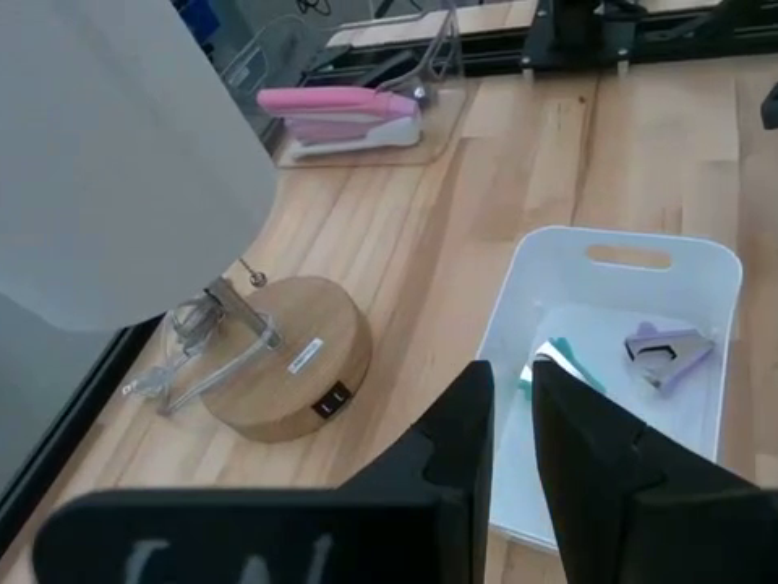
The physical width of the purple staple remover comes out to 1.7 inches.
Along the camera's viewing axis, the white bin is 15.8 inches out.
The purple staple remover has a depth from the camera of 14.1 inches.
